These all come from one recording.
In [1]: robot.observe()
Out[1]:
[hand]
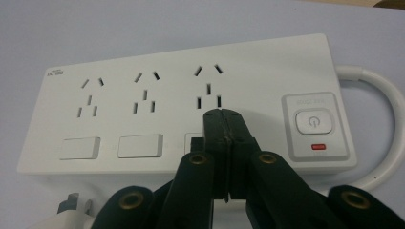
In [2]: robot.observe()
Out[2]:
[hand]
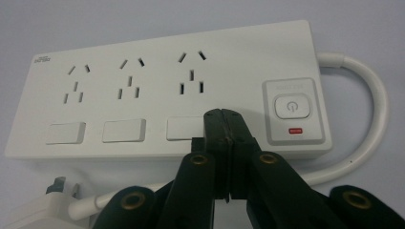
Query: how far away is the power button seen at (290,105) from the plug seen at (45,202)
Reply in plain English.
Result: About 14.9 cm, straight-line.
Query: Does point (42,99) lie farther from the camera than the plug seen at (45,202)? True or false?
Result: True
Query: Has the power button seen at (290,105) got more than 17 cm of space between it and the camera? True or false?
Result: False
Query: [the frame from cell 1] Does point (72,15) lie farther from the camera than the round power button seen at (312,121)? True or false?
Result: True
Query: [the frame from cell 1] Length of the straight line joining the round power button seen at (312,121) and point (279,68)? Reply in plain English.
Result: 3.8 cm or so.
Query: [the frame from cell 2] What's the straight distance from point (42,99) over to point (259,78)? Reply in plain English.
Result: Roughly 15.6 cm.
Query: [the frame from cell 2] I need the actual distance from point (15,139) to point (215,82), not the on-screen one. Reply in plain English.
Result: Somewhere around 14.7 cm.
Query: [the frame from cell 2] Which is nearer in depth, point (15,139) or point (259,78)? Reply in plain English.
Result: Point (259,78) is closer to the camera.
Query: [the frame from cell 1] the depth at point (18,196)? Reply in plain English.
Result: Around 16.3 cm.
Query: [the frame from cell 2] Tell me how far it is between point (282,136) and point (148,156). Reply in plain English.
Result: Just about 7.8 cm.
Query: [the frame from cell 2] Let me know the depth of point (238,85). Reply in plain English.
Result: It's about 12.6 cm away.
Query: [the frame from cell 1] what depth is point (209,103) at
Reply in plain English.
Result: Its depth is about 13.0 cm.
